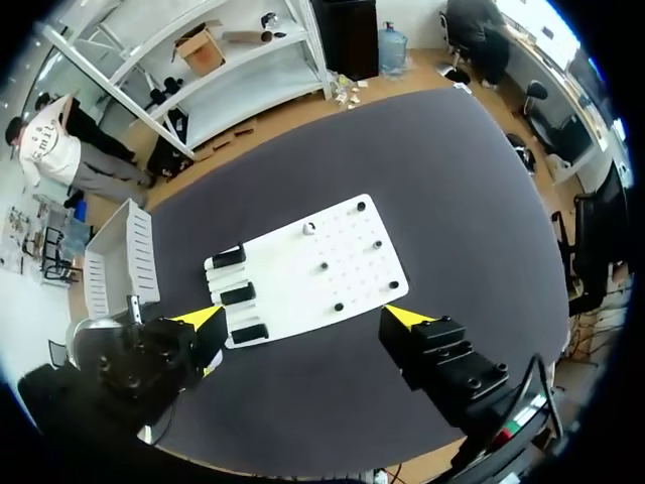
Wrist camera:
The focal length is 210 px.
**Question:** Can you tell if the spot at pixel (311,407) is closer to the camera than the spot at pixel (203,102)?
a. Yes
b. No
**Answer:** a

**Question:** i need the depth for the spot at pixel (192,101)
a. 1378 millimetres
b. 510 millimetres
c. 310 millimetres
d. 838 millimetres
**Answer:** a

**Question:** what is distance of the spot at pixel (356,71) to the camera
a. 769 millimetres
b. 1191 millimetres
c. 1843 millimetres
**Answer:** b

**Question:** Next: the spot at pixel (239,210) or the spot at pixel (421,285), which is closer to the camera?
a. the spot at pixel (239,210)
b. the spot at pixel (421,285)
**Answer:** b

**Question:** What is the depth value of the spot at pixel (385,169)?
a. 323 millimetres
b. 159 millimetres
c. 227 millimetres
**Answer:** a

